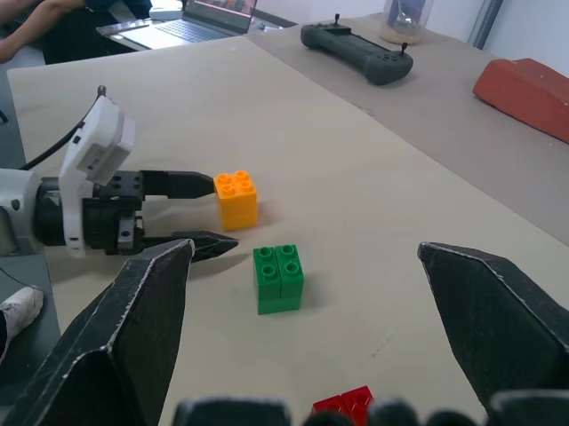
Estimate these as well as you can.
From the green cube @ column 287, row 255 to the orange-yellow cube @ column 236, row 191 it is 3.1 in.
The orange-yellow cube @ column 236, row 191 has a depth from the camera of 11.3 in.
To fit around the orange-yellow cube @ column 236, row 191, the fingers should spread 1.2 in.
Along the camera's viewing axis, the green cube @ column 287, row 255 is 9.4 in out.
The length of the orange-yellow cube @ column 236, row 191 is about 1.8 in.
